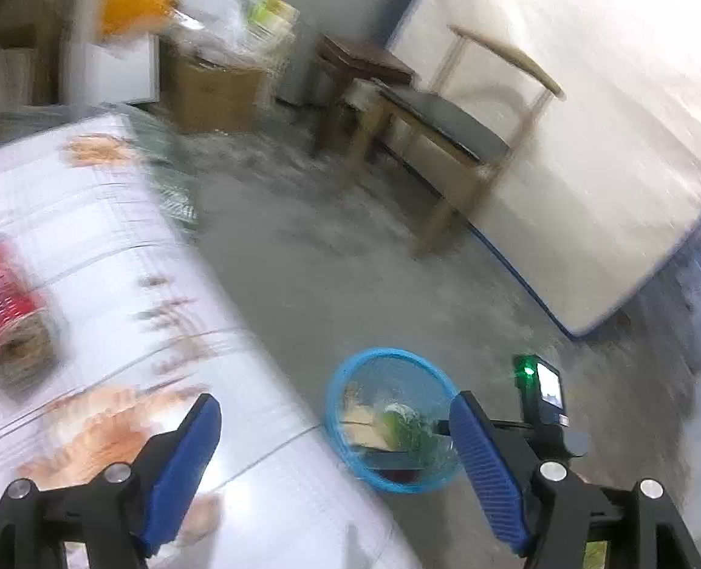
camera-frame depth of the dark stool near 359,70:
1.126 m
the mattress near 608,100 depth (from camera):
0.958 m
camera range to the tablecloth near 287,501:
0.193 m
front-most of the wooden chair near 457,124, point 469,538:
point 469,538
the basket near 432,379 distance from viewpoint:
0.651 m
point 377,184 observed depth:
1.431 m
